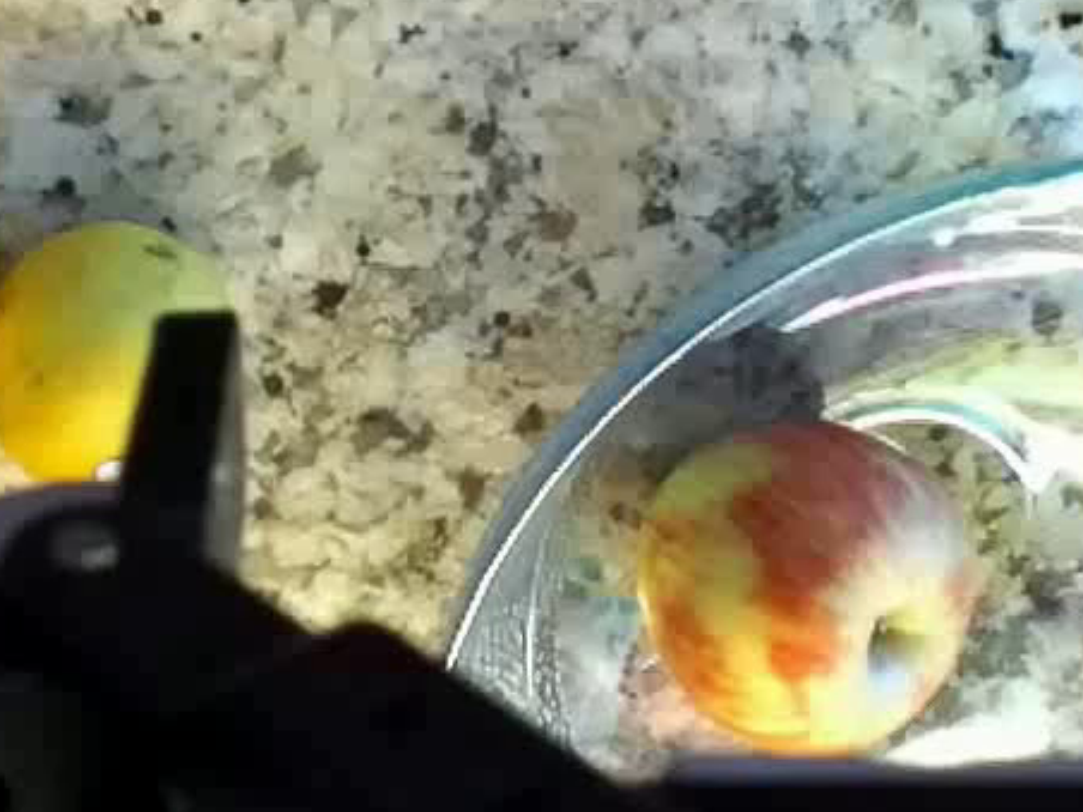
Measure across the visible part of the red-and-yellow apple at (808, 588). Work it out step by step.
True span ≈ 8.2 cm
Endpoints: (638, 588), (973, 588)
Apparent span = 973 - 638 = 335 px
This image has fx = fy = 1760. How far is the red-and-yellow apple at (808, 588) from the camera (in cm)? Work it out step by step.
Depth = focal length × true span / apparent span = 1760 × 8.2 / 335 = 43.1 cm
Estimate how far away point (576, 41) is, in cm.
44.8
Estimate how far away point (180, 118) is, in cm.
44.3
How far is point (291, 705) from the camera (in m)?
0.092
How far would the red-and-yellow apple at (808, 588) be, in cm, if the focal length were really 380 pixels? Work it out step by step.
Depth = focal length × true span / apparent span = 380 × 8.2 / 335 = 9.3 cm
